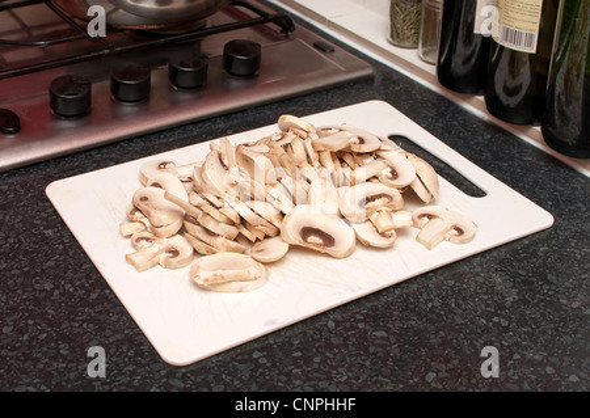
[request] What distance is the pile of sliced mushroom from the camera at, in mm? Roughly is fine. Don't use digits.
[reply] one thousand twenty-seven millimetres
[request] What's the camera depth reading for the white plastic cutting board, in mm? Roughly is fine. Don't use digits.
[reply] one thousand five millimetres
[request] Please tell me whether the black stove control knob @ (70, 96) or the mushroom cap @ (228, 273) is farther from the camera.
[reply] the black stove control knob
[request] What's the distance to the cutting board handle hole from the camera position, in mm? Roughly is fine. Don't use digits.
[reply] one thousand one hundred sixty-three millimetres
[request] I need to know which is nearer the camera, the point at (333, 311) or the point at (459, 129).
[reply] the point at (333, 311)
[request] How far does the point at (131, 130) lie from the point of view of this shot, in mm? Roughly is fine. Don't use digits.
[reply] one thousand one hundred eighty-three millimetres
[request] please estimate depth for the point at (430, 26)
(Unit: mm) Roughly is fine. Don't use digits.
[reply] one thousand three hundred seven millimetres
